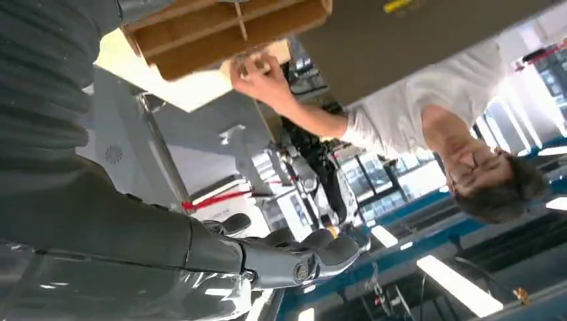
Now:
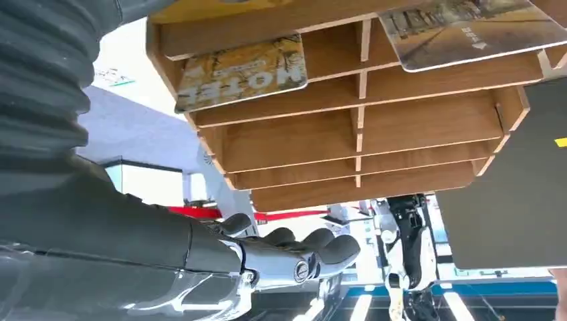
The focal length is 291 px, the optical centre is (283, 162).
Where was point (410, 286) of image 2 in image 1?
[340, 221]
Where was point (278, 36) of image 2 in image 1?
out of view
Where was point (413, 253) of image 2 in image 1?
[335, 192]
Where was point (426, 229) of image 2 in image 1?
[339, 171]
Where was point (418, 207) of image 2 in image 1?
[328, 153]
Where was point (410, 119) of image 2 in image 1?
out of view
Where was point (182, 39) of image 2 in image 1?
out of view
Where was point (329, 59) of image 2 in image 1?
out of view
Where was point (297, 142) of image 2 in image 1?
out of view
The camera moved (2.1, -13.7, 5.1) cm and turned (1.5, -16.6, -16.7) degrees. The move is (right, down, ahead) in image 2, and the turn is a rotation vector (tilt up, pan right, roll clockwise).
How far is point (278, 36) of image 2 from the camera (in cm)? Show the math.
Match in image 1: out of view, so can't triangulate
Depth ≈ 12.7 cm
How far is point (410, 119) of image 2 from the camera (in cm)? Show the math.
Match in image 1: out of view, so can't triangulate
Depth ≈ 20.6 cm
